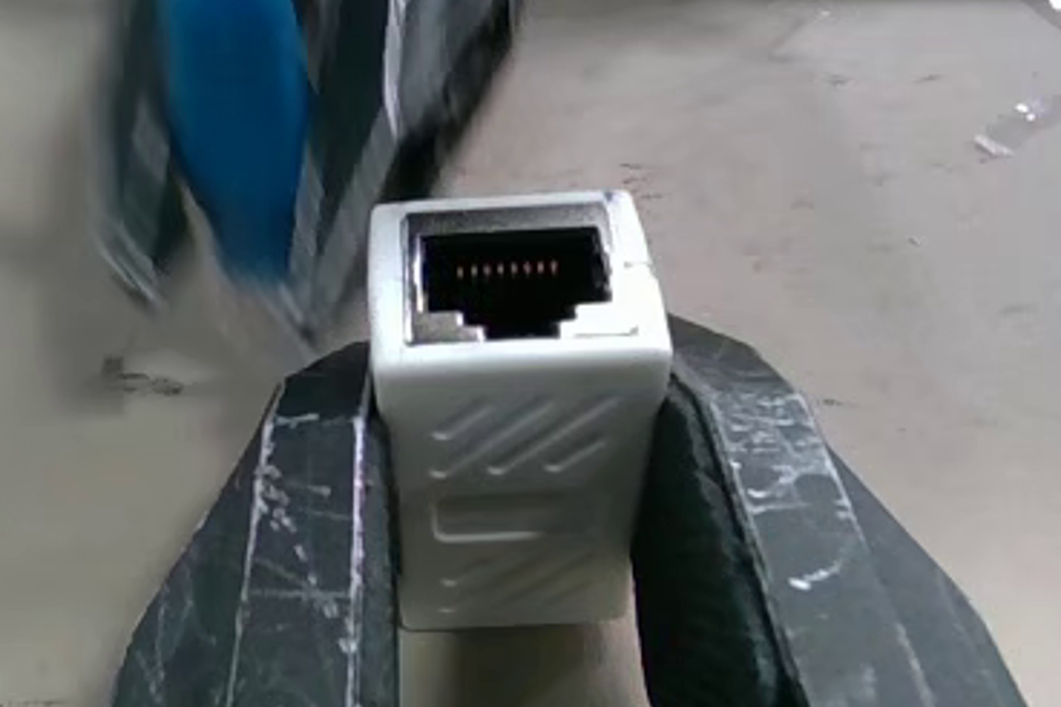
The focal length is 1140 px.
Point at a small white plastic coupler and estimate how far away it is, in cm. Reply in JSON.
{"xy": [516, 421], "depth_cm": 7.8}
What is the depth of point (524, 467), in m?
0.081
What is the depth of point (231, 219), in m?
0.098
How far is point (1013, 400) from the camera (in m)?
0.116
